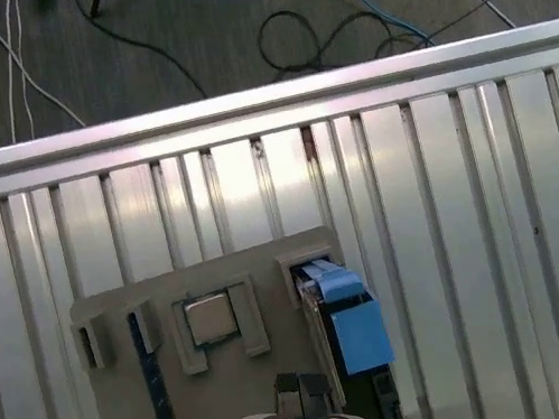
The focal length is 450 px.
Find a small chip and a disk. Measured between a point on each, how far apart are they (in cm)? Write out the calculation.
Small chip: pixel (212, 317), depth ≈ 32.2 cm
Disk: pixel (351, 329), depth ≈ 18.3 cm
Difference across the image ≈ 7.9 cm
Depth difference = 32.2 - 18.3 = 13.9 cm
Total distance = √(difference across the image² + depth difference²) = √(7.9² + 13.9²) = 16.0 cm
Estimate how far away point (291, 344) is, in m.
0.331
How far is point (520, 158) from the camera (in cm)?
35.1
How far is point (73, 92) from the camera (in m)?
1.182
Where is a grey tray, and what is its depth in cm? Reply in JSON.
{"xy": [230, 392], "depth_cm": 32.9}
